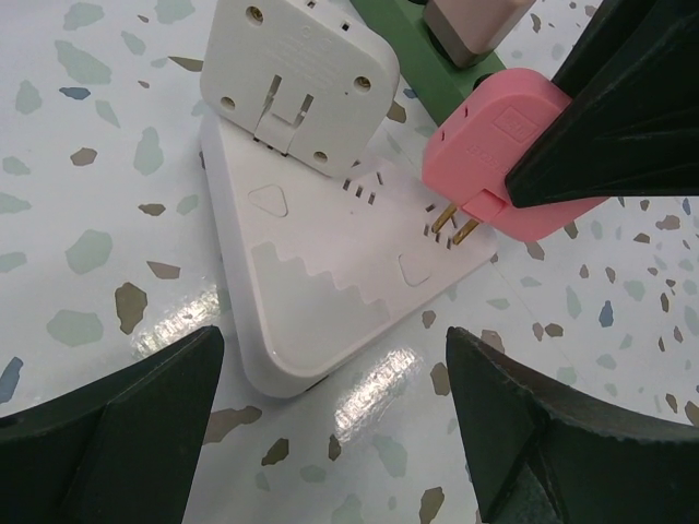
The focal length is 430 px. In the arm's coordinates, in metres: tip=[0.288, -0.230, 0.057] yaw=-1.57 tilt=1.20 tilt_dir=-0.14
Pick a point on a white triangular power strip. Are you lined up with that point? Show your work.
White triangular power strip: pixel (317, 273)
Where the gripper would land, going straight down: (332, 336)
Error right in the image ≈ -0.005 m
Error up in the image ≈ 0.023 m
Image right, in the arm's axes = (cos(yaw), sin(yaw)) = (cos(-1.57), sin(-1.57)) = (0.001, -1.000)
Image up, in the arm's axes = (-sin(yaw), cos(yaw)) = (1.000, 0.001)
Move = error right × image right + error up × image up = -0.005 × (0.001, -1.000) + 0.023 × (1.000, 0.001) = (0.023, 0.005) m
Goal = tip + move = (0.288, -0.230) + (0.023, 0.005) = (0.311, -0.225) m
Distance to move = √(0.023² + 0.005²) = 0.024 m
Lined up (within 0.02 m)? 0.024 ≥ 0.02, so no
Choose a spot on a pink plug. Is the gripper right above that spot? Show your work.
Pink plug: pixel (502, 147)
Where the gripper would land, going straight down: (332, 336)
Error right in the image ≈ 0.050 m
Error up in the image ≈ 0.063 m
Image right, in the arm's axes = (cos(yaw), sin(yaw)) = (cos(-1.57), sin(-1.57)) = (0.001, -1.000)
Image up, in the arm's axes = (-sin(yaw), cos(yaw)) = (1.000, 0.001)
Move = error right × image right + error up × image up = 0.050 × (0.001, -1.000) + 0.063 × (1.000, 0.001) = (0.063, -0.050) m
Goal = tip + move = (0.288, -0.230) + (0.063, -0.050) = (0.351, -0.280) m
Distance to move = √(0.063² + (-0.050)²) = 0.080 m
Lined up (within 0.02 m)? 0.080 ≥ 0.02, so no
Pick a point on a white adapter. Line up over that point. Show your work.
White adapter: pixel (295, 76)
Where the gripper would land, going straight down: (332, 336)
Error right in the image ≈ -0.022 m
Error up in the image ≈ 0.083 m
Image right, in the arm's axes = (cos(yaw), sin(yaw)) = (cos(-1.57), sin(-1.57)) = (0.001, -1.000)
Image up, in the arm's axes = (-sin(yaw), cos(yaw)) = (1.000, 0.001)
Move = error right × image right + error up × image up = -0.022 × (0.001, -1.000) + 0.083 × (1.000, 0.001) = (0.083, 0.022) m
Goal = tip + move = (0.288, -0.230) + (0.083, 0.022) = (0.371, -0.208) m
Distance to move = √(0.083² + 0.022²) = 0.086 m
Lined up before moving (within 0.02 m)? 0.086 ≥ 0.02, so no
